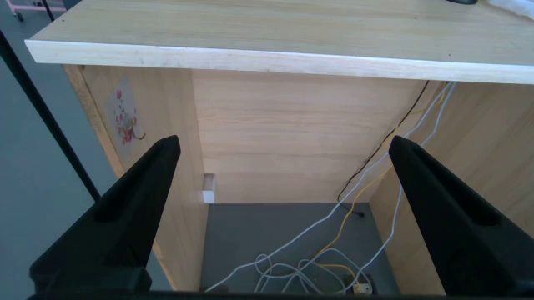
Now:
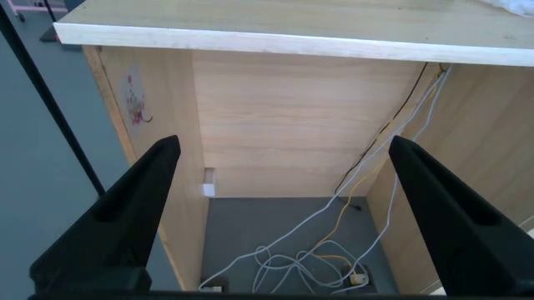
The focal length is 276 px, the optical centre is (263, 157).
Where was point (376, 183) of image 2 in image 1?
[380, 189]
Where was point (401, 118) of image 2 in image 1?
[407, 125]
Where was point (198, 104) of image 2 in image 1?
[197, 110]
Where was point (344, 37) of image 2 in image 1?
[355, 55]
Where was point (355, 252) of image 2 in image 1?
[358, 261]
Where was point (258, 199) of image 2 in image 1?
[259, 205]
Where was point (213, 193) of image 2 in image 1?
[212, 199]
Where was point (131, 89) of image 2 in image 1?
[121, 105]
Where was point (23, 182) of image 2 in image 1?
[20, 186]
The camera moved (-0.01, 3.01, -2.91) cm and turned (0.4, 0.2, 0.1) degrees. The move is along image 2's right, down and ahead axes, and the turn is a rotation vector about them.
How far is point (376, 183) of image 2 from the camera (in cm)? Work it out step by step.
Match in image 1: (380, 189)
Lens distortion: small
Without the rotation = (380, 189) rotated by (-0.4, -0.2, -0.1) degrees = (379, 191)
Shift in y = 191 − 183 = 8 px, too small to triangulate
Depth by eye ≈ 115.2 cm
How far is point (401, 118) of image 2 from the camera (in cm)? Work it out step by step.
Match in image 1: (407, 125)
Lens distortion: small
Without the rotation = (407, 125) rotated by (-0.4, -0.2, -0.1) degrees = (406, 127)
Shift in y = 127 − 118 = 9 px, too small to triangulate
Depth by eye ≈ 91.1 cm
